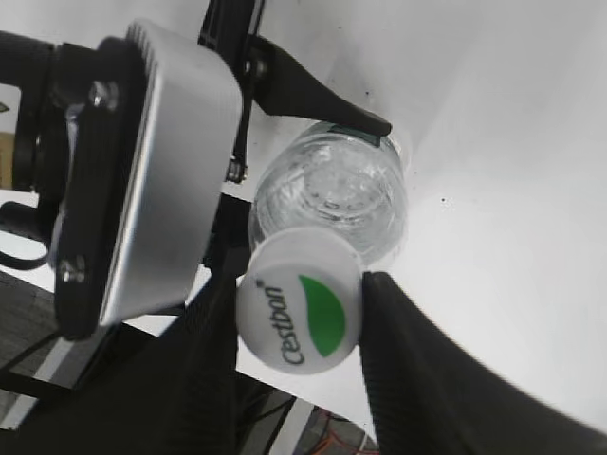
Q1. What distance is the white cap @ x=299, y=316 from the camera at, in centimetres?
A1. About 10.6 centimetres from the camera.

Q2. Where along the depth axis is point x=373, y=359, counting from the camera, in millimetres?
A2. Approximately 105 millimetres.

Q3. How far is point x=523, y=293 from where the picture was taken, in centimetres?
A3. 27.7 centimetres.

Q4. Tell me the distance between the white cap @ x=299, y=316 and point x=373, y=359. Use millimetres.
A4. That's roughly 19 millimetres.

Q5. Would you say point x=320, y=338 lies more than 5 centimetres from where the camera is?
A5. yes

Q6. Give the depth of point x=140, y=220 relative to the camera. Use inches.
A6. It's about 4.2 inches away.

